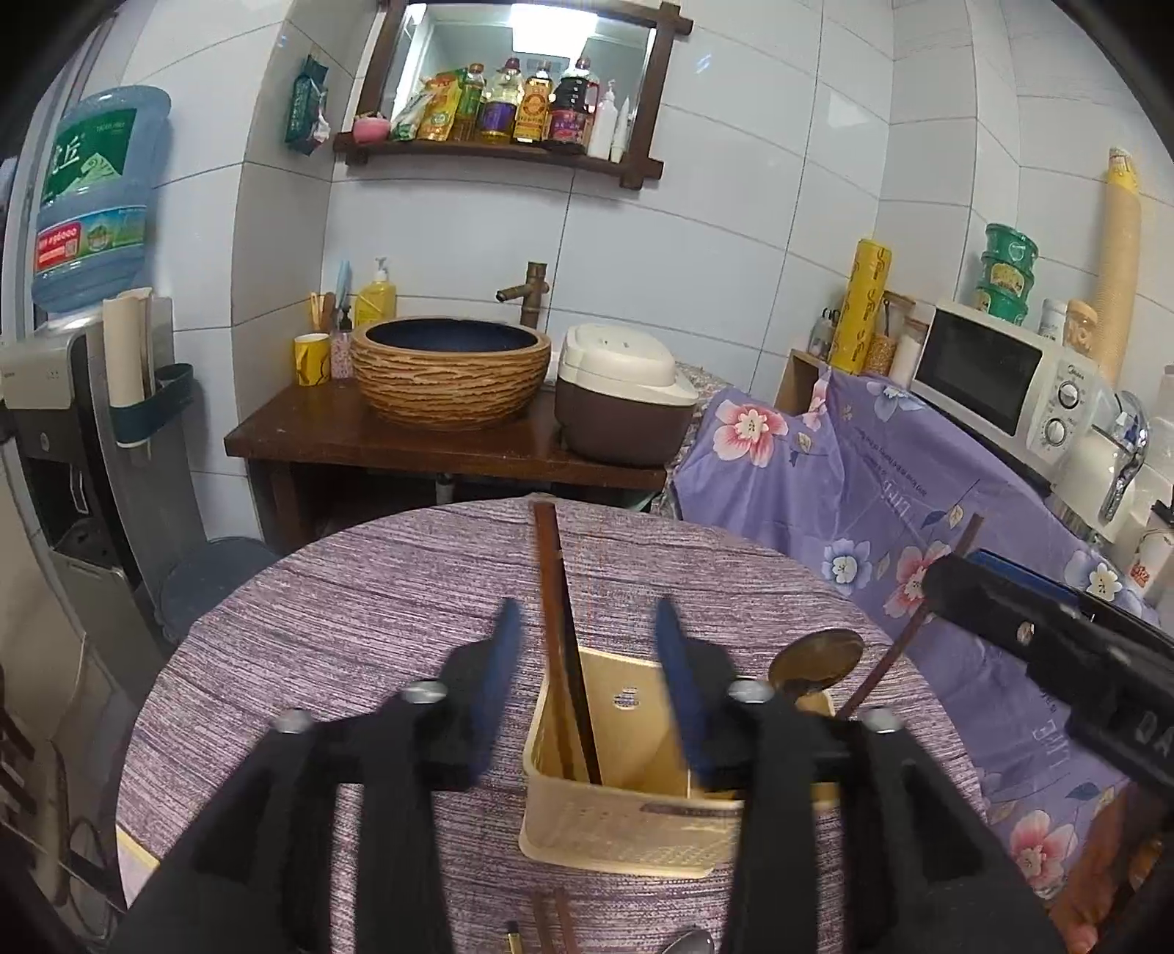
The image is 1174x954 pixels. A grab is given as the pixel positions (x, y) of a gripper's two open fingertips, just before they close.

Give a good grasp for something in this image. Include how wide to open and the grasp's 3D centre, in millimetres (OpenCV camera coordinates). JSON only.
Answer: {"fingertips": [[733, 665], [872, 686]], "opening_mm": 79, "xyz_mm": [104, 87, 181]}

